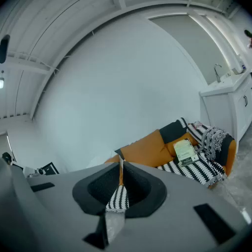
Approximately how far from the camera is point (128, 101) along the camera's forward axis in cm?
93.6

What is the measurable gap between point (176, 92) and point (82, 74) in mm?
1421

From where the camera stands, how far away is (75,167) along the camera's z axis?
1394mm

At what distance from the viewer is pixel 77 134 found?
117.8 cm

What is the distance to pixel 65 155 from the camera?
1.39 m

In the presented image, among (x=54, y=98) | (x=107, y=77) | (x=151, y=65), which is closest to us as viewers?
(x=151, y=65)

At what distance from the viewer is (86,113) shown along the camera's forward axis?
42.14 inches

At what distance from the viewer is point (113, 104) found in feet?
3.20

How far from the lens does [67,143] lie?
50.45 inches

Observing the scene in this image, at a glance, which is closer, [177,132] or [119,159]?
[177,132]

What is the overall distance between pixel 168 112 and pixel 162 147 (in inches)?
17.74

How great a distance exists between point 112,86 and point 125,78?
20.7 cm

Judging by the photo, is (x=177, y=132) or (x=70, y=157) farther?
(x=70, y=157)

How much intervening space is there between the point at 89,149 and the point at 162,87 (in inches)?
57.59

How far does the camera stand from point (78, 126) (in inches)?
45.08

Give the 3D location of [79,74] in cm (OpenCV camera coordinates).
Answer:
(-75.7, -87.3, 96.0)

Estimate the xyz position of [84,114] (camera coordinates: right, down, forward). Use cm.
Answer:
(-65.2, -19.3, 107.7)
